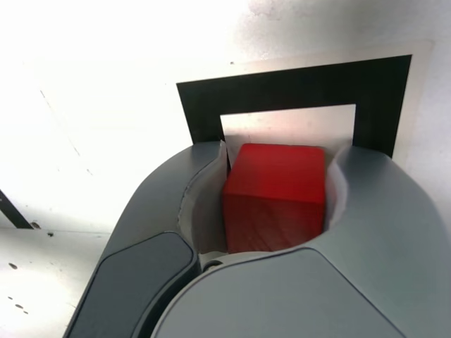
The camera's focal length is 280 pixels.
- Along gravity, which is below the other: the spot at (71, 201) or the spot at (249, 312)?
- the spot at (71, 201)
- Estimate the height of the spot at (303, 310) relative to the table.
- ~0.093 m
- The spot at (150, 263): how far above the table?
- ~0.084 m
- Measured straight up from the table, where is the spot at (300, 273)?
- ~0.085 m
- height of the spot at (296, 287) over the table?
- ~0.088 m
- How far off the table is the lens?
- ~0.120 m
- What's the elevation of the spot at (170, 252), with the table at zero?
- ~0.081 m
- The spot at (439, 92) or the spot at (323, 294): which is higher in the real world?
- the spot at (323, 294)
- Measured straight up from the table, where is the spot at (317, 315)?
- ~0.093 m
